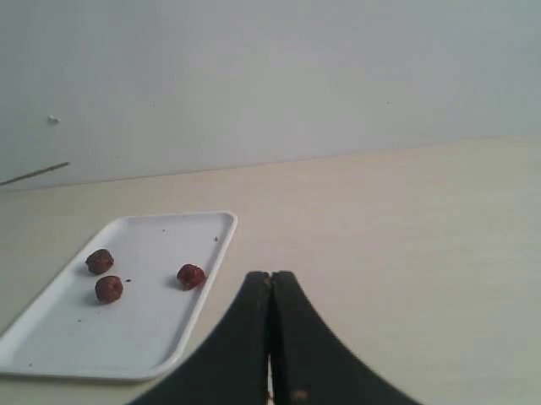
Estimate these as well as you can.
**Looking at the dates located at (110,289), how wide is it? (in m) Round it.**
0.03 m

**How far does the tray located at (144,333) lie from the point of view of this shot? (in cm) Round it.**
39 cm

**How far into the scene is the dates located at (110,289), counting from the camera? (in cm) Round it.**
44 cm

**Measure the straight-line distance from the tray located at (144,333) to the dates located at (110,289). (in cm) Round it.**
7 cm

